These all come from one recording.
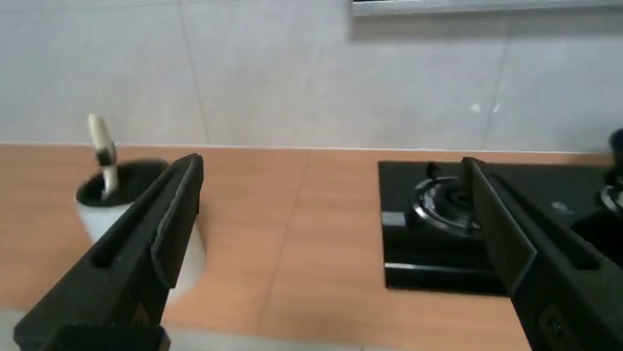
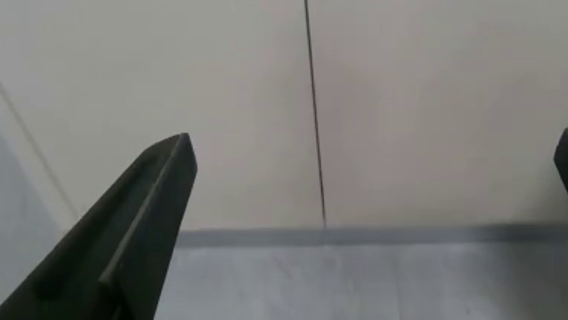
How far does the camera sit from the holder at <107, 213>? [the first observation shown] The camera is separated from the holder at <107, 213> by 45.7 centimetres.
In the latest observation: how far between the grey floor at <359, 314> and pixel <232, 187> A straight line from the grey floor at <359, 314> to pixel <232, 187> would be 31.6 centimetres long.
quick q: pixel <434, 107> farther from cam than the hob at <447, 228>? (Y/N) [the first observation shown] Y
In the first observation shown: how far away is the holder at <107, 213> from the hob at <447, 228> A string stretched from the hob at <447, 228> to the holder at <107, 213> would measure 58.7 centimetres.
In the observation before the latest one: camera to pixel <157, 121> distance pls The estimated depth of pixel <157, 121> from the camera is 101.6 centimetres.
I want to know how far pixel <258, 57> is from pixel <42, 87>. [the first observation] Between pixel <258, 57> and pixel <42, 87>, the distance is 67.9 centimetres.
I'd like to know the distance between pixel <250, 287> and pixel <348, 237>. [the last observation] The direct distance between pixel <250, 287> and pixel <348, 237> works out to 20.7 centimetres.
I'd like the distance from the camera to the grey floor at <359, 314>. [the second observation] Seen from the camera, the grey floor at <359, 314> lies at a depth of 84.0 centimetres.
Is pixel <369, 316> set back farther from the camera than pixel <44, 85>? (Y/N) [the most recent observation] Y
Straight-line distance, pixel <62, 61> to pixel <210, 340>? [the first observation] The distance from pixel <62, 61> to pixel <210, 340> is 89.8 centimetres.
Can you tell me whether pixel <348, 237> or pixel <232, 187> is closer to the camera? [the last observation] From the camera's viewpoint, the closer of pixel <348, 237> and pixel <232, 187> is pixel <232, 187>.
